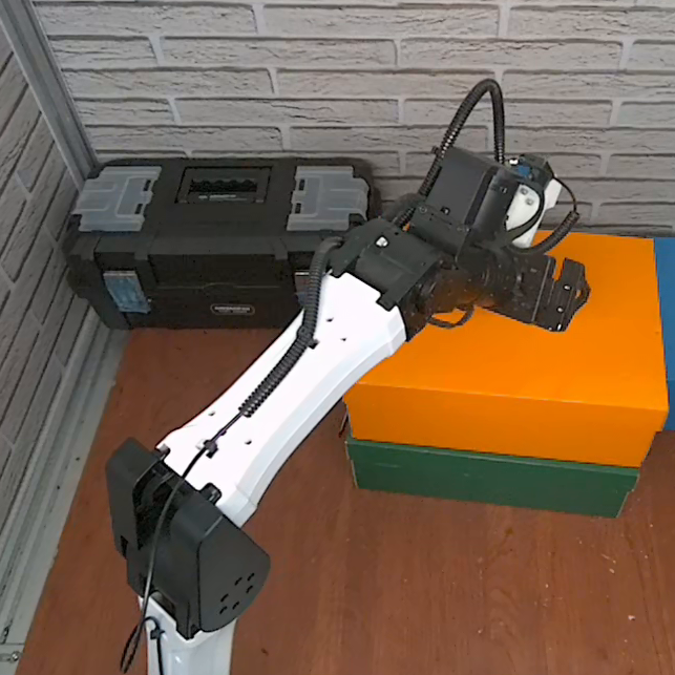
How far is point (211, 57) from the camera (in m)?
1.02
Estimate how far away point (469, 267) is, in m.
0.62
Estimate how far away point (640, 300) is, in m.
0.84
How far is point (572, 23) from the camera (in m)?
0.98
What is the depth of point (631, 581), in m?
0.90
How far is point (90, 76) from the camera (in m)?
1.03
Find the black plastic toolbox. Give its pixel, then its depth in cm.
(148, 243), 99.0 cm
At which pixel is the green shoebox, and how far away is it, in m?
(389, 467), 0.896 m
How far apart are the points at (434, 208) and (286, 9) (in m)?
0.51
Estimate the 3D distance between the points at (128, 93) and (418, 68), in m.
0.41
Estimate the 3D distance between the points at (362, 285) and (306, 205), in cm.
52.8
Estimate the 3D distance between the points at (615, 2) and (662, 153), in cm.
26.4
